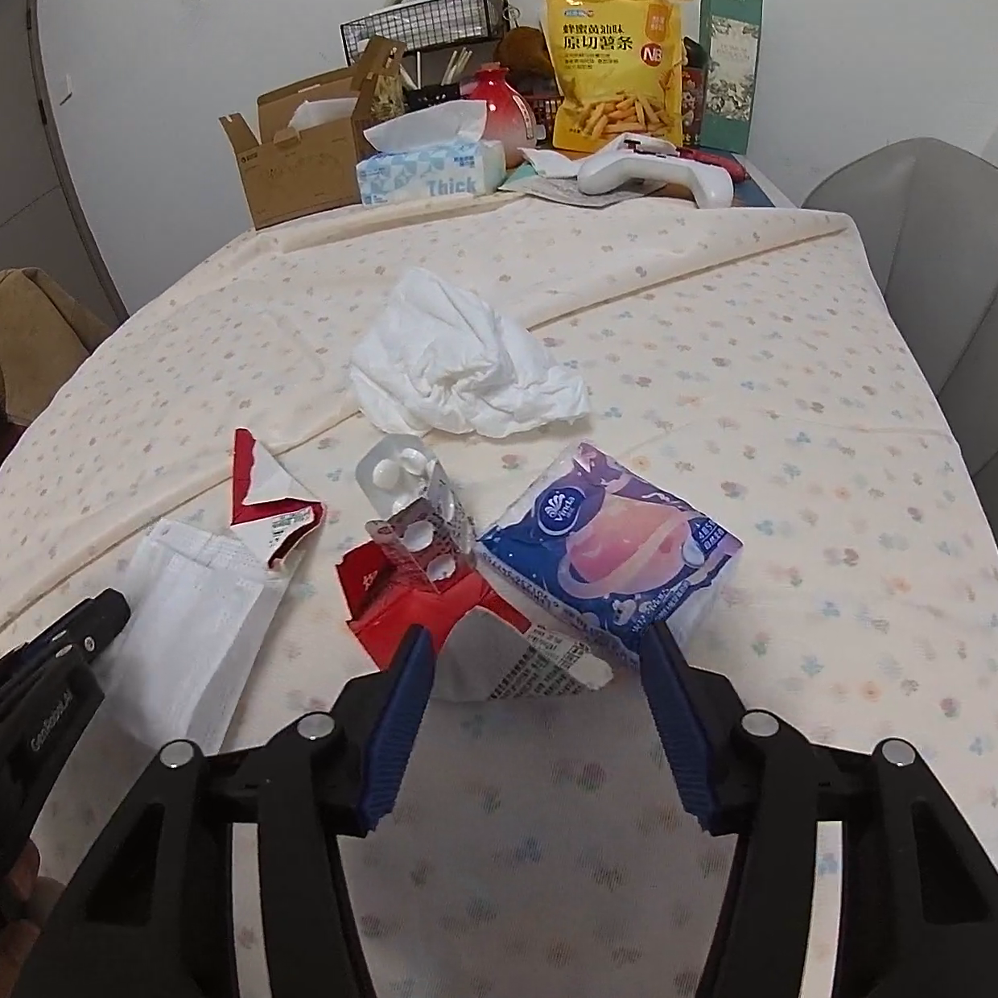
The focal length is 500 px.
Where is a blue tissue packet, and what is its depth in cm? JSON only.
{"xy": [614, 556], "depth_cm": 14.4}
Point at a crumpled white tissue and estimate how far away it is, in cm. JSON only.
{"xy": [462, 363], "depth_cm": 18.2}
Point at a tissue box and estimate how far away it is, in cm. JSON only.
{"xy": [430, 170], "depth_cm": 39.3}
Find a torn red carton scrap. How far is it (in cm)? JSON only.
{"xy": [265, 500], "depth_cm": 18.6}
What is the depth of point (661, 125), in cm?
53.6
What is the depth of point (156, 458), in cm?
22.0
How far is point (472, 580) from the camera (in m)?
0.165
